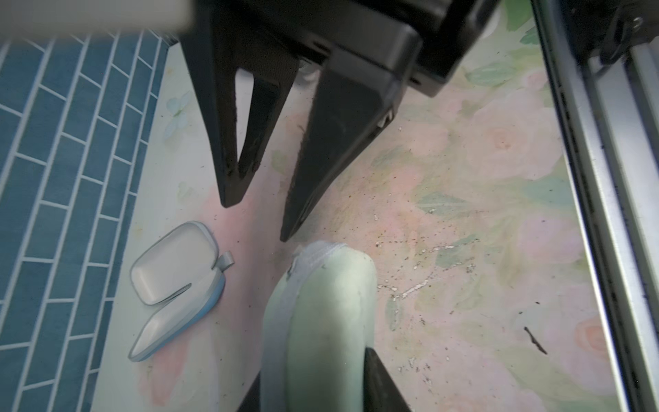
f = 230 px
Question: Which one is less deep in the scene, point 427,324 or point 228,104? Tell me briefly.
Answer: Of the two, point 427,324 and point 228,104, the one nearest the camera is point 228,104.

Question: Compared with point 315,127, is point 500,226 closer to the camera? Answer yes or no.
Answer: No

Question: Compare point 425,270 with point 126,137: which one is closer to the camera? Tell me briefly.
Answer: Weighing point 425,270 against point 126,137 for camera distance, the nearer is point 425,270.

